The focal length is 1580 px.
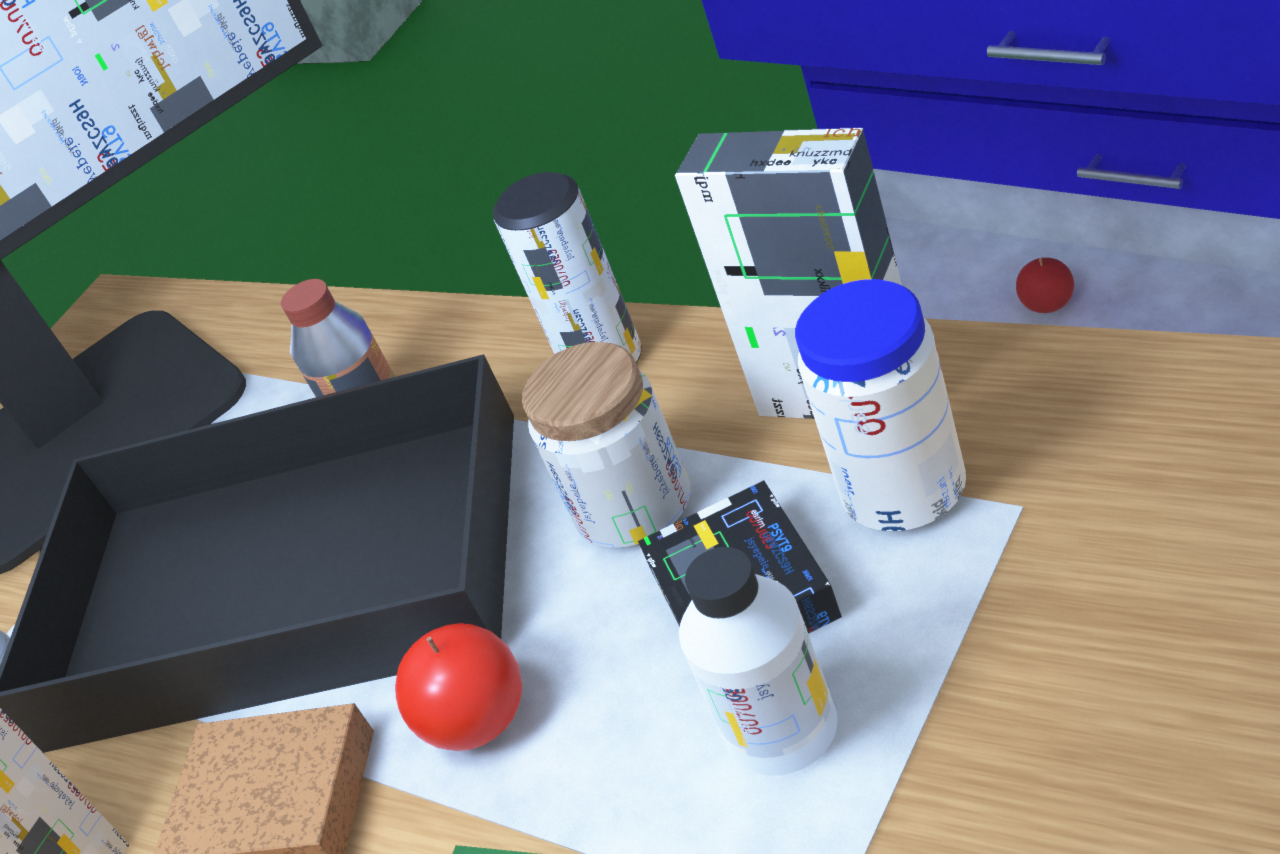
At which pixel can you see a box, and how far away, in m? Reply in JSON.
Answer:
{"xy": [783, 240], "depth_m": 0.820}

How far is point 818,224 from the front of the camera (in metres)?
0.804

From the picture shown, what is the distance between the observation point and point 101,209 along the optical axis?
311.4 cm

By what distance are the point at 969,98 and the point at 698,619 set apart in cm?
126.7

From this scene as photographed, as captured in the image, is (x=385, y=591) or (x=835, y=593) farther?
(x=385, y=591)

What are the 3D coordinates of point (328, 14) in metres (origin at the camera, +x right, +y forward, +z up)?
(-0.625, 3.171, 0.828)

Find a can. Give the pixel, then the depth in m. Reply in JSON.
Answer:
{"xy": [563, 263], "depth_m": 0.926}

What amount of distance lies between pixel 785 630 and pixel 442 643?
0.617 ft

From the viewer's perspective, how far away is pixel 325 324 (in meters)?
0.960

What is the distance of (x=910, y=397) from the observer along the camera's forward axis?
2.510 ft

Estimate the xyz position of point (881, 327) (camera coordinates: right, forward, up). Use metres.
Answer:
(0.116, 0.759, 0.048)

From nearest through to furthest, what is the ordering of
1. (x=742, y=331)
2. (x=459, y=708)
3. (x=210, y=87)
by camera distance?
(x=459, y=708) < (x=742, y=331) < (x=210, y=87)

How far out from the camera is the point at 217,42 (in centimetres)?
107.2

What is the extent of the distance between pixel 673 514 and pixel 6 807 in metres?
0.369

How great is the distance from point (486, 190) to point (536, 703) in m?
1.996

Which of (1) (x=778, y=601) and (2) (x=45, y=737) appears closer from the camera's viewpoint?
(1) (x=778, y=601)

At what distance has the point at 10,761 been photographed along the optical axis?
0.765m

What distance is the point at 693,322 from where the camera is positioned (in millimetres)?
1012

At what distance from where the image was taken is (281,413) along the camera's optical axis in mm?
987
